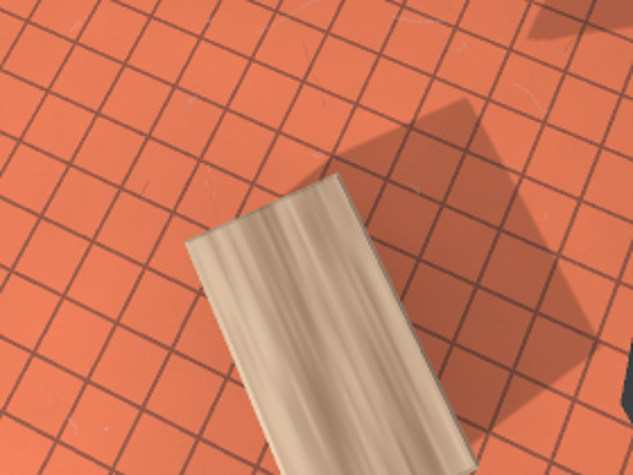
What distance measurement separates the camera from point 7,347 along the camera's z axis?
0.627ft

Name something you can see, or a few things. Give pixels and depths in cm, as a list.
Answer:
- block [328, 360]: 16.2 cm

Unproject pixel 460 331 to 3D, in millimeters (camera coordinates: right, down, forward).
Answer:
(32, 21, 191)

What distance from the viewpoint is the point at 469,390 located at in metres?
0.189

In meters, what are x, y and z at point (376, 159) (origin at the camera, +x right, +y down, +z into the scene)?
(0.014, -0.019, 0.198)

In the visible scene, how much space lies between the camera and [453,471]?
0.159 m

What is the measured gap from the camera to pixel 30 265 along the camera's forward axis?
194 mm

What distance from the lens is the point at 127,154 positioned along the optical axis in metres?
0.199

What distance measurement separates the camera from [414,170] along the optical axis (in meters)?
0.197

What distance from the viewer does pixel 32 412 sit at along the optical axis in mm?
189

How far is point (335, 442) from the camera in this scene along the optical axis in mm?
160
